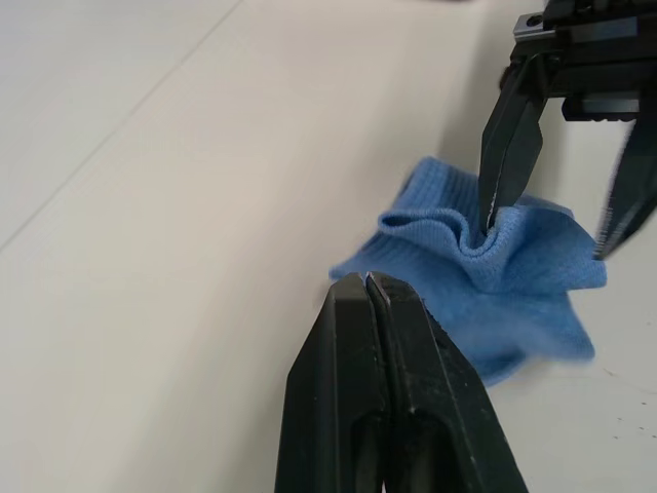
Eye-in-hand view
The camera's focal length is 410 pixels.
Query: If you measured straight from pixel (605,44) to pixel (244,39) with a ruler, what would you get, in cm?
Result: 24.8
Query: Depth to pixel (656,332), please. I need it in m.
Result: 0.175
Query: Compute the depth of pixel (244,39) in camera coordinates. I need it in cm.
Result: 30.7
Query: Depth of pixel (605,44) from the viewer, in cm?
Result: 14.0
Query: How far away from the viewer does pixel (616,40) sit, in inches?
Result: 5.4
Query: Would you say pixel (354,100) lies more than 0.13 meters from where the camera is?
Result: yes
